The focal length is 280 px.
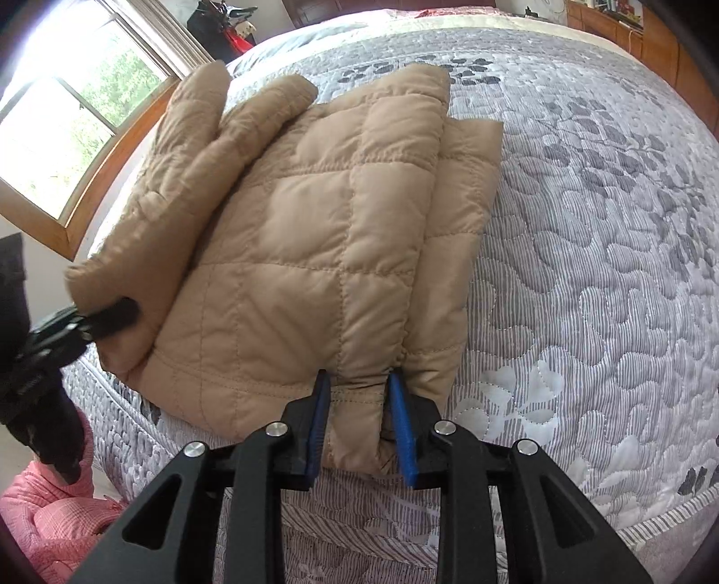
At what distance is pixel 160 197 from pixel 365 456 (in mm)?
180

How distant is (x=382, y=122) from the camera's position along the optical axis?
4.89 inches

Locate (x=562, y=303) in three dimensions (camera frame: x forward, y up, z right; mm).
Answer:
(114, 2, 104)

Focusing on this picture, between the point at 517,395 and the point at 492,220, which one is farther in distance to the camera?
the point at 492,220

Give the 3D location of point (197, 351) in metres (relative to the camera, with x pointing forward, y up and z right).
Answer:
(0.133, -0.025, -0.089)

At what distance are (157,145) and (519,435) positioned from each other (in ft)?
0.967

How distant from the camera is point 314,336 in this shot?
0.379ft

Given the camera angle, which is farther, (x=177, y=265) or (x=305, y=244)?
(x=177, y=265)

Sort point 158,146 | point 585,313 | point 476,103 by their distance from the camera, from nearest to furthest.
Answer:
point 585,313 → point 158,146 → point 476,103

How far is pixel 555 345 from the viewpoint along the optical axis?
112 millimetres

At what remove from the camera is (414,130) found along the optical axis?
0.118m

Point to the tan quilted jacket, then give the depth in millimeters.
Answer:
[315,252], 117 millimeters

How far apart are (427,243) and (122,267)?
164 millimetres

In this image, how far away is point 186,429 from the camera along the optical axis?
0.562 ft

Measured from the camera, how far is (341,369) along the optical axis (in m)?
0.115

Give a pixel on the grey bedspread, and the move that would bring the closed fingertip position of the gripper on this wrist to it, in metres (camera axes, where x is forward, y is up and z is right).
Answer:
(584, 270), offset (-0.016, 0.056, 0.123)

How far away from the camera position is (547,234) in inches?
4.99

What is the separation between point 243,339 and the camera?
0.406 feet

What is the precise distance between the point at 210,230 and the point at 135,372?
0.127m
